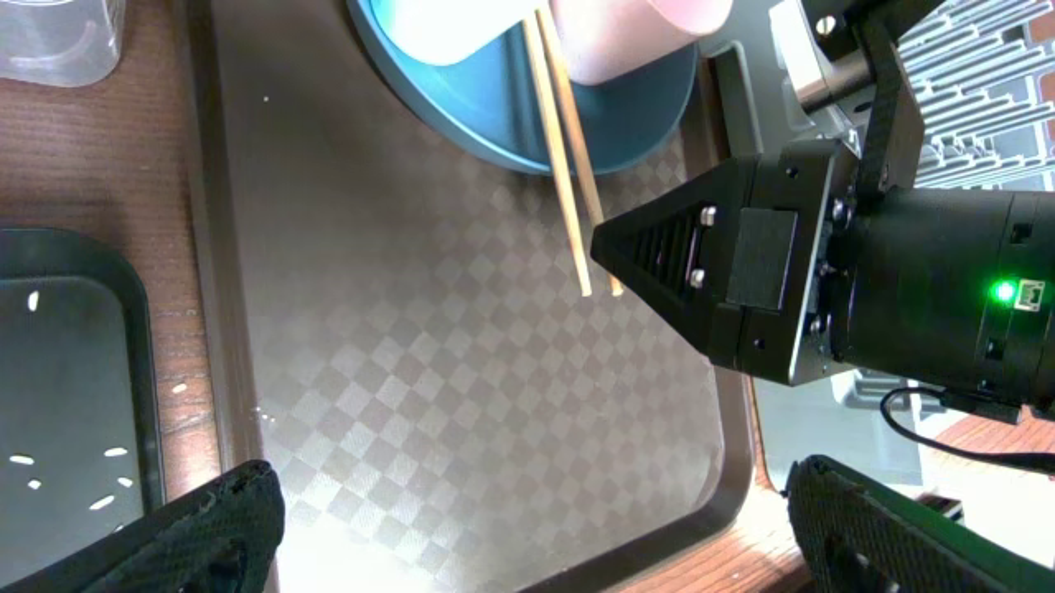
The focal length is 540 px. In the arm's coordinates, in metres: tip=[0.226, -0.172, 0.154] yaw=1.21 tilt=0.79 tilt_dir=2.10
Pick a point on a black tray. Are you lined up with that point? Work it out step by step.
Black tray: pixel (78, 410)
Where the gripper would land if lowered vertically: (327, 415)
Offset right in the image ≈ -0.084 m
Offset up in the image ≈ 0.005 m
Image right, in the arm's axes = (cos(yaw), sin(yaw)) = (cos(1.21), sin(1.21)) = (0.353, 0.936)
Image up, in the arm's axes = (-sin(yaw), cos(yaw)) = (-0.936, 0.353)
Move = offset right × image right + offset up × image up = -0.084 × (0.353, 0.936) + 0.005 × (-0.936, 0.353) = (-0.034, -0.077) m
New position = tip + move = (0.226, -0.172) + (-0.034, -0.077) = (0.192, -0.249) m
Length of the move = √((-0.034)² + (-0.077)²) = 0.084 m
Lined up (within 0.02 m)? 0.084 ≥ 0.02, so no
